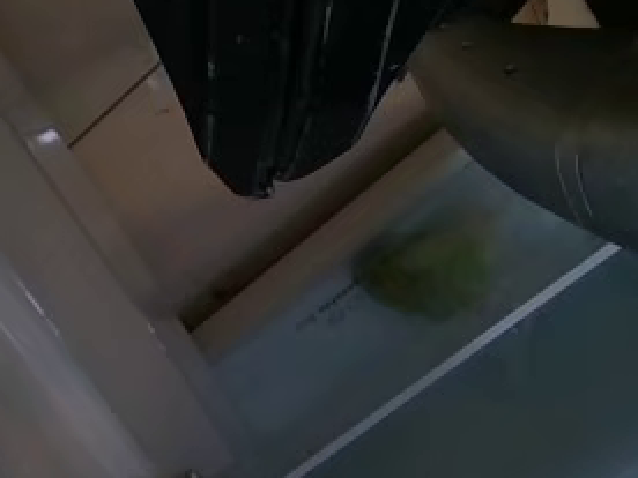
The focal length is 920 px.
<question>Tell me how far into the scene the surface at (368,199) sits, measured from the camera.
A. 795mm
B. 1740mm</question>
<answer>A</answer>
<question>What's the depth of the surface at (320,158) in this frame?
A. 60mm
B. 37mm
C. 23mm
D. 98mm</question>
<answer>D</answer>
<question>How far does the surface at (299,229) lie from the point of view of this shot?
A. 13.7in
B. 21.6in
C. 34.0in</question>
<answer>C</answer>
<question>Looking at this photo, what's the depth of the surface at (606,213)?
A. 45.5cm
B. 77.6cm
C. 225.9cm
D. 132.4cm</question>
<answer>A</answer>
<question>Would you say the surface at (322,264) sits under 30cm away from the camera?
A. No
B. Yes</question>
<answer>A</answer>
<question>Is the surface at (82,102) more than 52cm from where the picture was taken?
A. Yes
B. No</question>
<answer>A</answer>
